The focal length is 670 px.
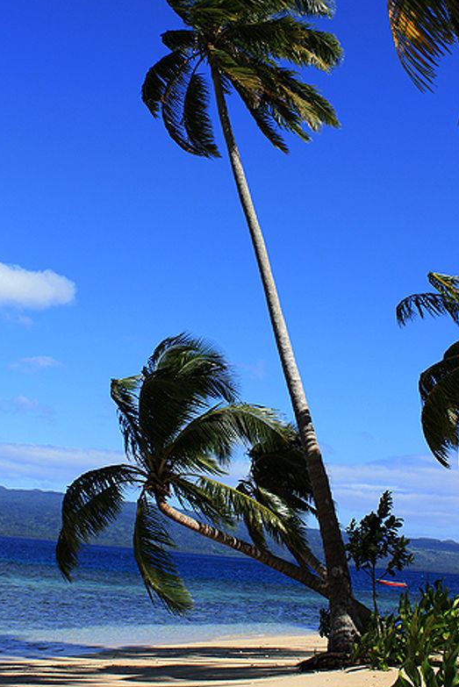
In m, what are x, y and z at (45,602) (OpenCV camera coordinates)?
(-7.48, 10.50, 27.90)

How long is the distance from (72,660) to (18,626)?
7003 millimetres

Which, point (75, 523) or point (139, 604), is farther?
point (139, 604)

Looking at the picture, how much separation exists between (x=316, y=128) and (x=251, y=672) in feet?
33.1

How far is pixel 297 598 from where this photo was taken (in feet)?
157

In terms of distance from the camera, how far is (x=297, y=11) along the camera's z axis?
526 inches

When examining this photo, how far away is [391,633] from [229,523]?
133 inches

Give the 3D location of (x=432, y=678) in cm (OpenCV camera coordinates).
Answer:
(125, 206, 421)

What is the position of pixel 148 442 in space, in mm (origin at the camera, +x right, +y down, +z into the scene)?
(-1389, 1702, 11668)

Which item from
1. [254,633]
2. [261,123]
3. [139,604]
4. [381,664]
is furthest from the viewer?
[139,604]

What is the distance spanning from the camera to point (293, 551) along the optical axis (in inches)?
466

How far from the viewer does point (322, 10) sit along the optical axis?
13.7 metres

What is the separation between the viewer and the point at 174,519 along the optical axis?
38.9 feet

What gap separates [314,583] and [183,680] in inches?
111

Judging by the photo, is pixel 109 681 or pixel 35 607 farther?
pixel 35 607

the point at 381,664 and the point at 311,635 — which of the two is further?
the point at 311,635

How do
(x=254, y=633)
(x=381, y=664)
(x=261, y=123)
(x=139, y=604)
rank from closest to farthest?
1. (x=381, y=664)
2. (x=261, y=123)
3. (x=254, y=633)
4. (x=139, y=604)

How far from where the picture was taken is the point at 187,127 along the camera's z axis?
14.6 m

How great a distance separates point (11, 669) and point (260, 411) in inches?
249

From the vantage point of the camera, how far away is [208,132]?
1469 centimetres

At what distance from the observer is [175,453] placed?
1176 cm

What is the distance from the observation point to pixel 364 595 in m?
58.6

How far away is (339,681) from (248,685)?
49.7 inches
